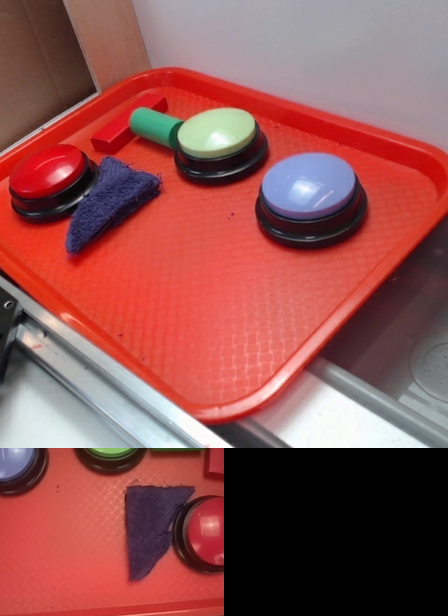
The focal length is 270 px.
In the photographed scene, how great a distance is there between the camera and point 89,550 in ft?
1.00

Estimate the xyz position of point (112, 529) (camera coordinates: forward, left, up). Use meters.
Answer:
(0.311, 0.000, 0.003)

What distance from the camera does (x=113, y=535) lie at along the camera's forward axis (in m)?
0.31

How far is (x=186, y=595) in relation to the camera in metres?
0.30

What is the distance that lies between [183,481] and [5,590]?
24.3 cm

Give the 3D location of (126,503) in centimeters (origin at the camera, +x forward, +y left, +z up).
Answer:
(31.2, -1.7, 3.2)

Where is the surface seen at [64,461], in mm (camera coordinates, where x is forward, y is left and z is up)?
(326, 56, 83)

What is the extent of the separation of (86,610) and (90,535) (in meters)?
0.09

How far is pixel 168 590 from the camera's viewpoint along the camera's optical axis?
297mm

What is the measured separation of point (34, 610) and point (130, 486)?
18.1 cm

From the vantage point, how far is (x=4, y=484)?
12.02 inches

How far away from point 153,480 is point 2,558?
197 millimetres

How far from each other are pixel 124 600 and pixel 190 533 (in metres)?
0.10

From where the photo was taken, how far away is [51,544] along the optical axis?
30.7 centimetres

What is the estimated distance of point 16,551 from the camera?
1.002 ft

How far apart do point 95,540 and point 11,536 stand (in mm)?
98

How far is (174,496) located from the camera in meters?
0.31

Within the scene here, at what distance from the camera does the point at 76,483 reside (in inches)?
12.63
